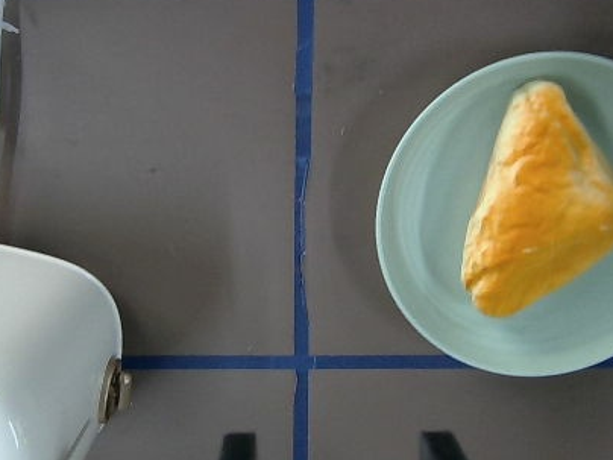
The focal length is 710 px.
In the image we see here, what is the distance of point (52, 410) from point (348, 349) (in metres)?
0.200

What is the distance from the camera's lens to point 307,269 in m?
0.454

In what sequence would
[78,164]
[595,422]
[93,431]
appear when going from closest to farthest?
[93,431] < [78,164] < [595,422]

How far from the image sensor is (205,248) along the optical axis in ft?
1.472

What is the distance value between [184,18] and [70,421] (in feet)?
0.766

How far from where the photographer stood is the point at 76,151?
43.0 cm

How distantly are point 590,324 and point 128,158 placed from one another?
1.018 feet

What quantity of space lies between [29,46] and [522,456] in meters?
0.417

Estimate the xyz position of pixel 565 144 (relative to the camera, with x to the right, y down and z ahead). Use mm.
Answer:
(143, -47, 395)

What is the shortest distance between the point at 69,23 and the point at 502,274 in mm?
293

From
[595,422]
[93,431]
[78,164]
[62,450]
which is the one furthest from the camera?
[595,422]

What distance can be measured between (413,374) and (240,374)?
0.378ft

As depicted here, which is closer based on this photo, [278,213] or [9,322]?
[9,322]

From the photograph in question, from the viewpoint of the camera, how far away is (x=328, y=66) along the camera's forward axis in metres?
0.422

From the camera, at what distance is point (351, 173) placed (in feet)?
1.440

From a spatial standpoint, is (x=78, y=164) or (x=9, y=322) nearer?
(x=9, y=322)

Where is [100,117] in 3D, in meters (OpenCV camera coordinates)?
(-0.125, -0.068, 0.426)

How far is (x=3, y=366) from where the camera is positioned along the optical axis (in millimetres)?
318

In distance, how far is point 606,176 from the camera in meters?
0.403

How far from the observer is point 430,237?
1.450 feet

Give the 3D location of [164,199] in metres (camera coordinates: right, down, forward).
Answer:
(-0.089, -0.019, 0.440)

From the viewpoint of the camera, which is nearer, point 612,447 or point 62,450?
point 62,450

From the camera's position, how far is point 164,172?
43.5 centimetres
